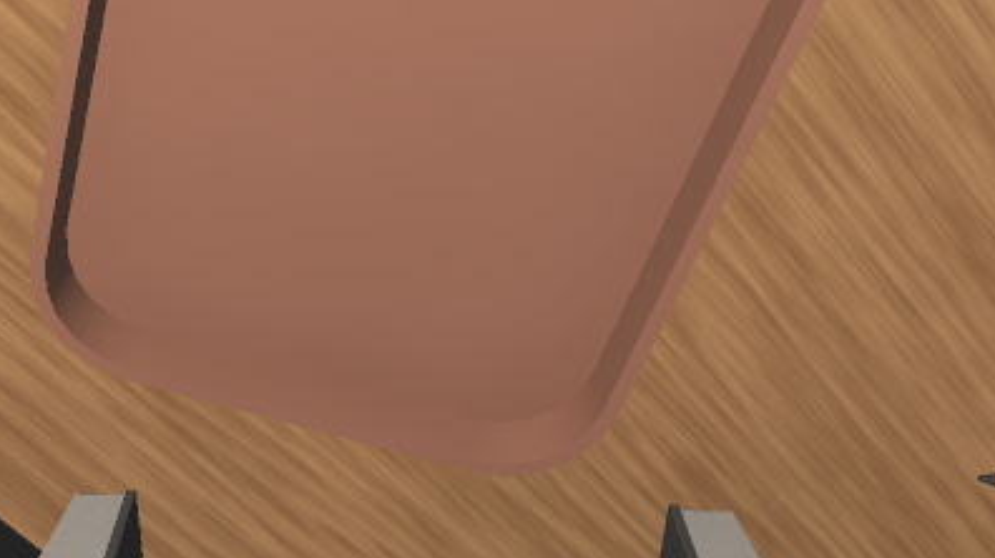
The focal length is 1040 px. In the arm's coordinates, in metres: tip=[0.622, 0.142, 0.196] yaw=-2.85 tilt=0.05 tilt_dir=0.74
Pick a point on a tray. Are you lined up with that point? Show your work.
Tray: pixel (438, 43)
Where the gripper would land: (419, 51)
Offset right in the picture ~ 0.006 m
Offset up in the picture ~ 0.002 m
Picture right, in the arm's axes = (cos(yaw), sin(yaw)) = (cos(-2.85), sin(-2.85)) = (-0.958, -0.287)
Picture up, in the arm's axes = (-sin(yaw), cos(yaw)) = (0.287, -0.958)
Move = offset right * picture right + offset up * picture up = 0.006 * (-0.958, -0.287) + 0.002 * (0.287, -0.958) = (-0.005, -0.004) m
Target = tip + move = (0.622, 0.142) + (-0.005, -0.004) = (0.617, 0.138) m
Distance to move = sqrt((-0.005)**2 + (-0.004)**2) = 0.006 m
Lined up (within 0.02 m)? 0.006 < 0.02, so yes
